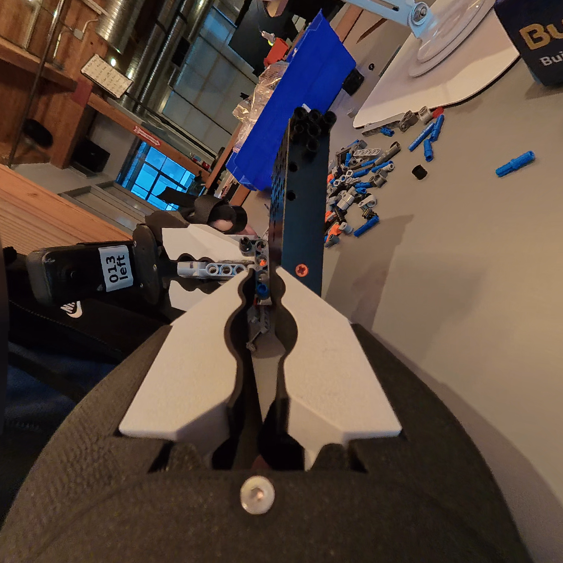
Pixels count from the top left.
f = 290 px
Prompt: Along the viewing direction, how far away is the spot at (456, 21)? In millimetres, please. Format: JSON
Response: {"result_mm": 290}

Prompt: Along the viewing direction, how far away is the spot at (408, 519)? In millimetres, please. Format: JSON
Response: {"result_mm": 46}

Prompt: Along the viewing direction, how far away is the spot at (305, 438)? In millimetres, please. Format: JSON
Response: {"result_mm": 70}

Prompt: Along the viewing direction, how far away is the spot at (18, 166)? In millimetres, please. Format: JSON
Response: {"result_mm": 3834}

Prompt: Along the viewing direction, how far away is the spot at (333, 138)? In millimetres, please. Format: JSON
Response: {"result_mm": 462}

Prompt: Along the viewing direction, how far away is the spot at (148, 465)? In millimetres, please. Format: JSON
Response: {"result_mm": 53}

